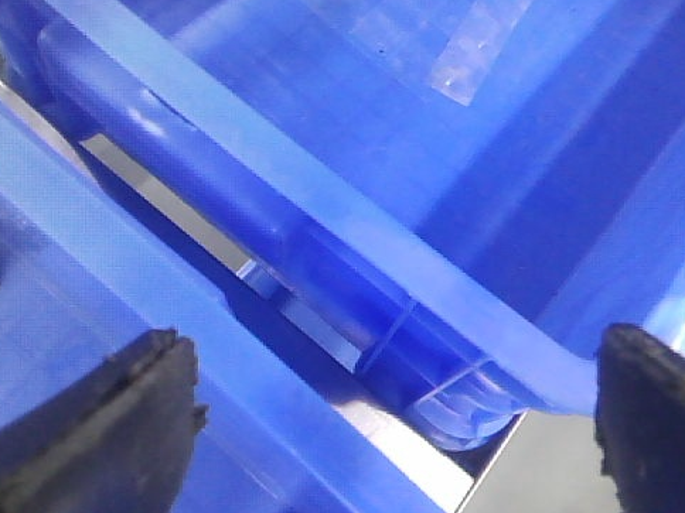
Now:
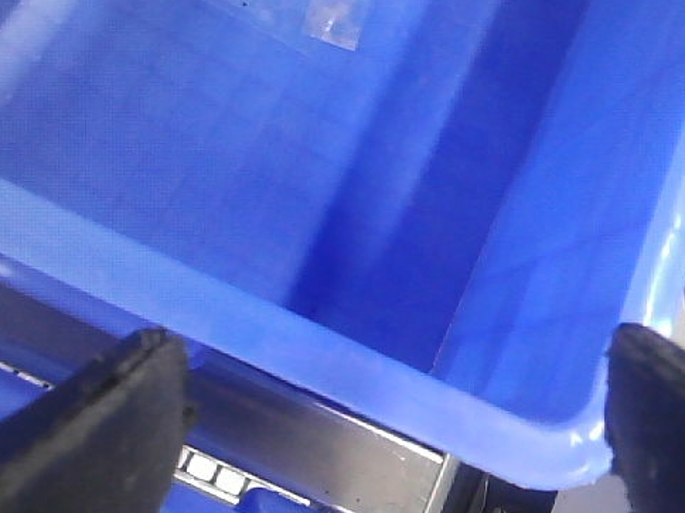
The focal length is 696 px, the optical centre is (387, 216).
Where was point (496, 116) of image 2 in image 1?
[586, 187]
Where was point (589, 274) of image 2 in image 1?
[649, 274]
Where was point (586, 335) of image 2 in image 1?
[637, 311]
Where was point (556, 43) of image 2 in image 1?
[655, 138]
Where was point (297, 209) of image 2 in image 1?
hidden
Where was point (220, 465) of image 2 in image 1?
hidden
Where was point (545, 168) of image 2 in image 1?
[625, 229]
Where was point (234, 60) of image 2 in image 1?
[362, 91]
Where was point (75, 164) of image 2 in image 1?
hidden
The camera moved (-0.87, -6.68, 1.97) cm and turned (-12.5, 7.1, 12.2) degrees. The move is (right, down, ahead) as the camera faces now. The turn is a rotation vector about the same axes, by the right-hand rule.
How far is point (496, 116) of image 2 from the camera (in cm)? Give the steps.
Same point in image 1: (586, 187)
Lens distortion: small
Without the rotation = (586, 187) rotated by (12.5, -7.1, -12.2) degrees = (475, 1)
Shift in y = 1 - 116 = -115 px
Pixels from centre = 1 - 216 = -215 px
Depth = (focal length * move down - pixels from centre * move ahead) / shift = (696 * (-6.68) - (-215) * 1.97) / (-115) = (-4649.28 - (-423.55)) / (-115) = -4225.73 / (-115) = 36.7 cm
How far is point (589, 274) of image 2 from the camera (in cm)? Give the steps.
Same point in image 1: (649, 274)
Lens distortion: small
Without the rotation = (649, 274) rotated by (12.5, -7.1, -12.2) degrees = (548, 76)
Shift in y = 76 - 274 = -198 px
Pixels from centre = 76 - 216 = -140 px
Depth = (focal length * move down - pixels from centre * move ahead) / shift = (696 * (-6.68) - (-140) * 1.97) / (-198) = (-4649.28 - (-275.8)) / (-198) = -4373.48 / (-198) = 22.1 cm
